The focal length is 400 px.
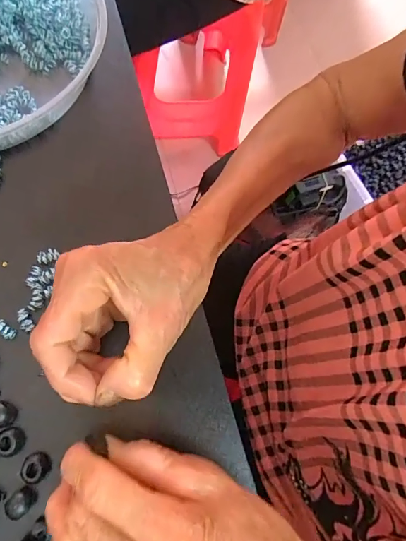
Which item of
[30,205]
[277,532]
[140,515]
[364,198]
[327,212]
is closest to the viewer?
[140,515]

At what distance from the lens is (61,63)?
31.8 cm

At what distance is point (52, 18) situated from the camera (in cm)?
31.9

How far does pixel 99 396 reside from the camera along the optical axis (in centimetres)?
20.0

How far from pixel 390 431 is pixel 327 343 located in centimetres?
9.3

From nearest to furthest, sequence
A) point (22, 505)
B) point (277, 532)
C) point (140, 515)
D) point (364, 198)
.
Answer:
point (140, 515) → point (277, 532) → point (22, 505) → point (364, 198)

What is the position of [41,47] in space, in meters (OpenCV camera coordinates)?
(-0.141, -0.193, 0.317)

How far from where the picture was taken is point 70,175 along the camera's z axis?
0.321 m

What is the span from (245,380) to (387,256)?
227mm

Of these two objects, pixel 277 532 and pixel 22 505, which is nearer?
pixel 277 532

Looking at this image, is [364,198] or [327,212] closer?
[327,212]

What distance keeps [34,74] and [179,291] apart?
24.6 centimetres

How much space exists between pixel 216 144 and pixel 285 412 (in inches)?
37.92

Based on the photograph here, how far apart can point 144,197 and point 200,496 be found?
0.229m

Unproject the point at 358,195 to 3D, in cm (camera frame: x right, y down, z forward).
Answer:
(33.0, -17.1, 92.8)

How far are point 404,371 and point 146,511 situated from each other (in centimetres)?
17.6

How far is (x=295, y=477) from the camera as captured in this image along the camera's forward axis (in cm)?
39.3

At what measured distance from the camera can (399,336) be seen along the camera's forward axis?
275 millimetres

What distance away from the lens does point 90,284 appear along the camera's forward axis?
20.0 centimetres

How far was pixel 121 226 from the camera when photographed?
1.106 ft

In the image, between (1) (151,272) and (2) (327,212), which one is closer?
(1) (151,272)

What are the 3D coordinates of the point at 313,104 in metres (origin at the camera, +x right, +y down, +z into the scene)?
(0.085, -0.134, 0.329)

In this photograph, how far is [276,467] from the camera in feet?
1.350
